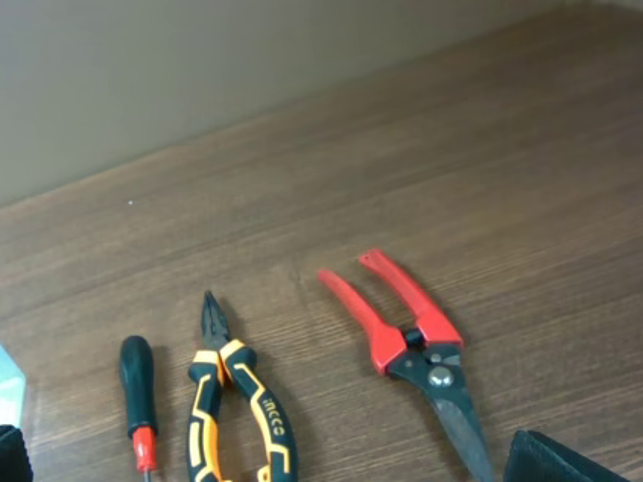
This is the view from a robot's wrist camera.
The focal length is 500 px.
Which side of the fingers is the green-handled screwdriver near column 137, row 373 on, and how far over? A rough figure will do. Write numbers in words. -> left by eighty-four millimetres
what's the forward distance to the green-handled screwdriver near column 137, row 373 from the fingertips along the tool axis
A rough figure will do. Write numbers in words. -> one hundred eighty-three millimetres
